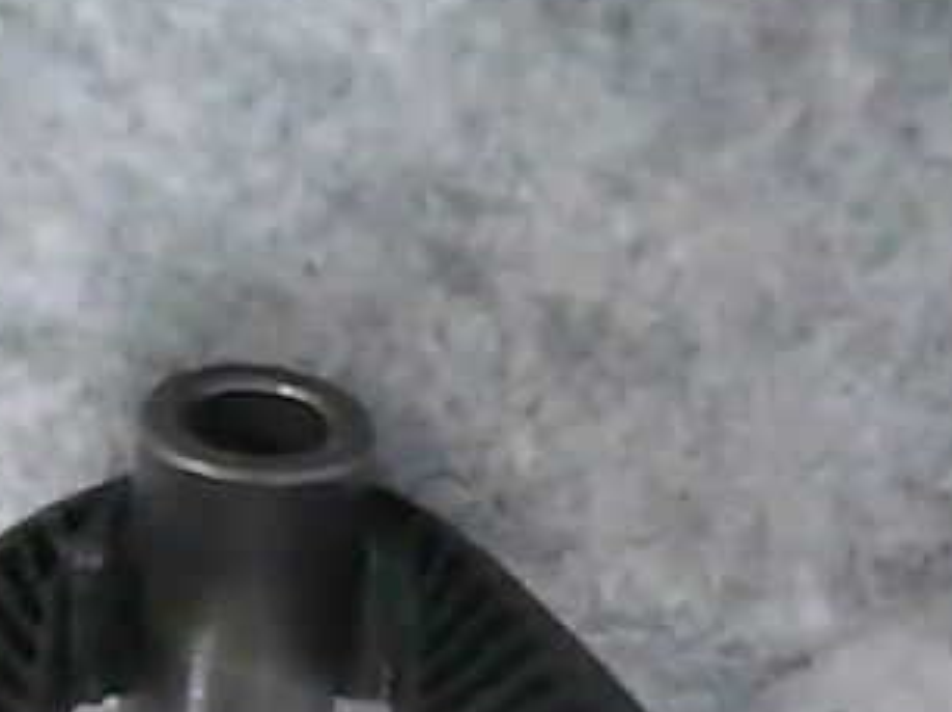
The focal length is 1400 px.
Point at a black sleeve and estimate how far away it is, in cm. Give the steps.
Location: (244, 629)
Opposite edges: (128, 593), (363, 611)
Span in pixels = √((363 − 128)² + (611 − 593)²) = 236 px
Actual span ≈ 1.9 cm
Distance from the camera = focal length × actual span / span in pixels = 1400 × 1.9 / 236 = 11.3 cm
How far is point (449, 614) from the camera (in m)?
0.105
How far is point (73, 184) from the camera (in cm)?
10.7
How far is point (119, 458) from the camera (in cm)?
11.7
